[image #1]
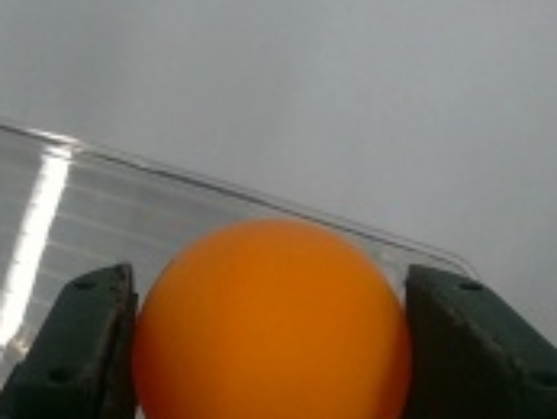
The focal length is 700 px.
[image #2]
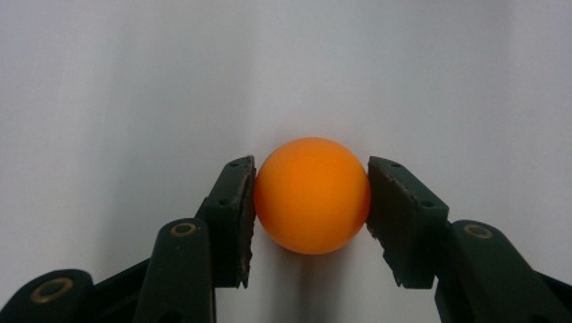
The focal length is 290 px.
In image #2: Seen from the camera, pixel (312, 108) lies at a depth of 13.1 cm.
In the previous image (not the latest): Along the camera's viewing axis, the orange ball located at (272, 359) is 7.7 cm out.
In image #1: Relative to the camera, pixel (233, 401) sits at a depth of 7.6 cm.
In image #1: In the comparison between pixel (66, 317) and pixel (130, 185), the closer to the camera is pixel (66, 317).
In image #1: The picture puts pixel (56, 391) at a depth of 6.4 cm.
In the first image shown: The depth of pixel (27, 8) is 24.0 cm.
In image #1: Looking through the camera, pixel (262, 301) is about 7.9 cm away.
